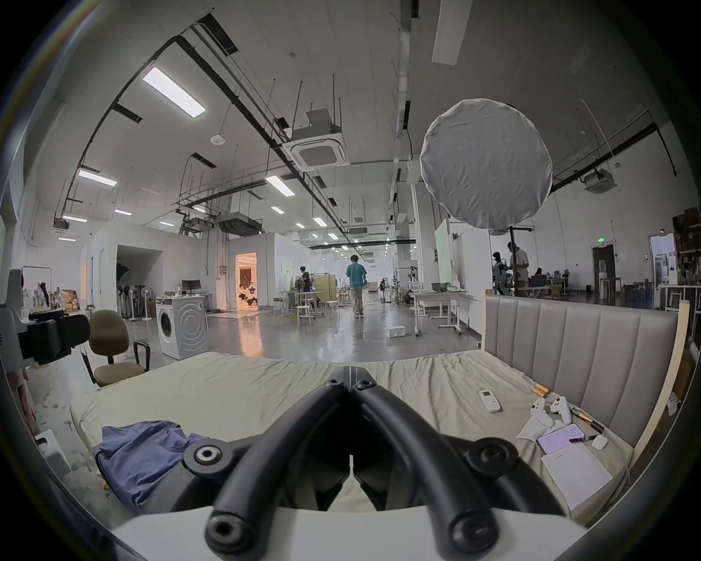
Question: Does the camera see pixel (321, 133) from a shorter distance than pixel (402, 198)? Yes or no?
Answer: Yes

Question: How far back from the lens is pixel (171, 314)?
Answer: Maybe 2.00 metres.

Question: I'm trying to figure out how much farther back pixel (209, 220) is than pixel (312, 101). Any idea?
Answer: Pixel (209, 220) is farther by 3.01 metres.

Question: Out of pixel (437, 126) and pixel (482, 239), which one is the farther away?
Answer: Pixel (482, 239) is farther.

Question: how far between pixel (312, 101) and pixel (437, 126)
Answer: It comes to 4.59 metres.

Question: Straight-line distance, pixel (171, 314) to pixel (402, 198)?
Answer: That's roughly 7.72 metres.

